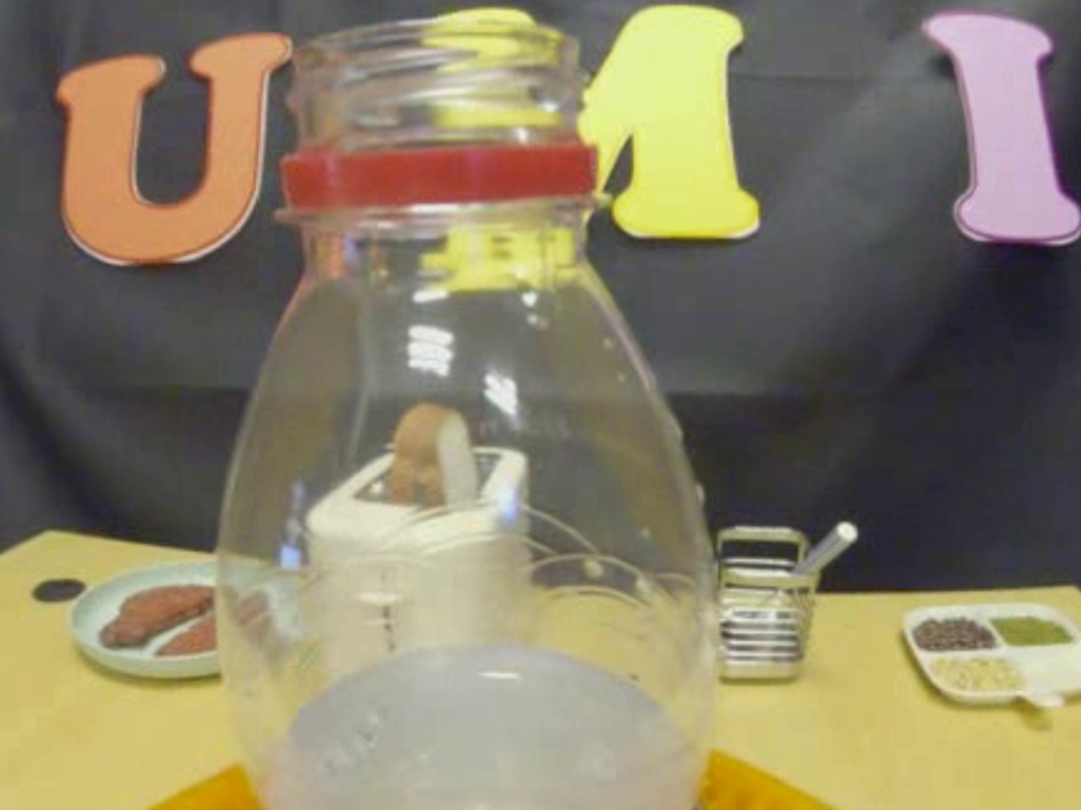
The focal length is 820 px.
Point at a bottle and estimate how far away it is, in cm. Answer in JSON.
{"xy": [463, 542], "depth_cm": 8.0}
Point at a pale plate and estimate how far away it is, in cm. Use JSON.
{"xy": [120, 587], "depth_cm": 68.9}
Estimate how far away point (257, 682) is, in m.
0.09
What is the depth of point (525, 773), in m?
0.08
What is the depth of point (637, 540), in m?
0.09
